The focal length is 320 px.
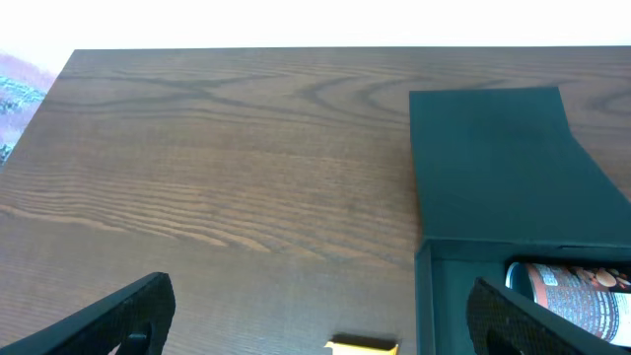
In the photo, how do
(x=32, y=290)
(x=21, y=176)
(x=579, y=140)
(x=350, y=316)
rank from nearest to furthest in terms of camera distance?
(x=350, y=316)
(x=579, y=140)
(x=32, y=290)
(x=21, y=176)

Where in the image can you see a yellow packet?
(364, 350)

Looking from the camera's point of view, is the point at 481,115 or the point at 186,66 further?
the point at 186,66

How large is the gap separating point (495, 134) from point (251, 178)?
33.7 cm

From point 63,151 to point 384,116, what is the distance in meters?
0.538

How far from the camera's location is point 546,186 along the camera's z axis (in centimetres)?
33.7

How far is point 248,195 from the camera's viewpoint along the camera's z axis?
448 millimetres

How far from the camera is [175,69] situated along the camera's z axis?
58.1cm

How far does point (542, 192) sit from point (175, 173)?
0.477 metres

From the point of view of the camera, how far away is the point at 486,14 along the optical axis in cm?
45.0

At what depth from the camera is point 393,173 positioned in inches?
16.81

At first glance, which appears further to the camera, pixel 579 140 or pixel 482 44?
pixel 482 44

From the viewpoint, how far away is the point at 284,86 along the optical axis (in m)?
0.522

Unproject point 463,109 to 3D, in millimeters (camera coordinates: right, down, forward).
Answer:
(204, -95, 446)

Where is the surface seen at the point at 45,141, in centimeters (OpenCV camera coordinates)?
(-48.0, -6.4, 55.9)

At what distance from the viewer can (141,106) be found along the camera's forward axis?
1.823 ft

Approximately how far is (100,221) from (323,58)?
0.429 meters

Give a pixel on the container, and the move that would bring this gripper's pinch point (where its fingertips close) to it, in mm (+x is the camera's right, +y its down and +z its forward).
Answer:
(513, 168), offset (226, -45, 271)

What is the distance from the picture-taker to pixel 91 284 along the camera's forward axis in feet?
1.415
